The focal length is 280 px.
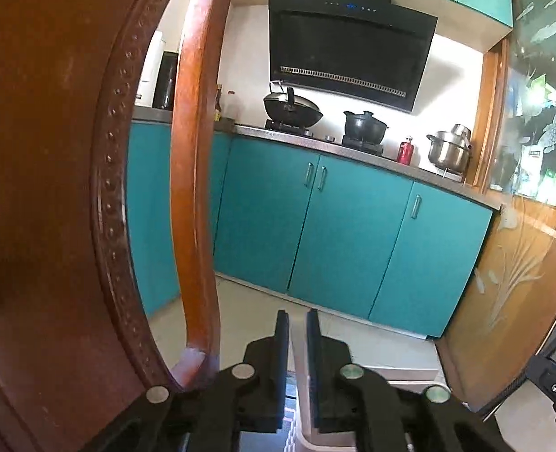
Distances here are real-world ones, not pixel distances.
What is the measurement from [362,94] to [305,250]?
95.2 cm

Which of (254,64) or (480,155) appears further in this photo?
(254,64)

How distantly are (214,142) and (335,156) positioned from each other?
505mm

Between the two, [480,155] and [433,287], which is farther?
[480,155]

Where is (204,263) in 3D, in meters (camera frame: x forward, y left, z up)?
(0.260, 0.072, -0.035)

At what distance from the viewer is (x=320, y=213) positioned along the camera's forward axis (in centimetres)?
119.4

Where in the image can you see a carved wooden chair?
(38, 185)

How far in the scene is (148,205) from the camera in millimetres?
816

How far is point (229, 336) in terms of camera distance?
1007 mm

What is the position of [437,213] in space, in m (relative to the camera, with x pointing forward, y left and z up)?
(1.050, -0.684, 0.068)

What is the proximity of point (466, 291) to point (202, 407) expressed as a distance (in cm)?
141.7

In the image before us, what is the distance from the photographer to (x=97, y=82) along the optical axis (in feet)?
0.372

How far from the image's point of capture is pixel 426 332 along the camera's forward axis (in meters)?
1.187

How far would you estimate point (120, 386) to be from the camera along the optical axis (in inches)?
5.62

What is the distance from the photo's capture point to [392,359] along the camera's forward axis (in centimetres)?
104.5

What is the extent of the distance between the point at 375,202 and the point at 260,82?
1.065 metres

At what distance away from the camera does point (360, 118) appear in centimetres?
124.9
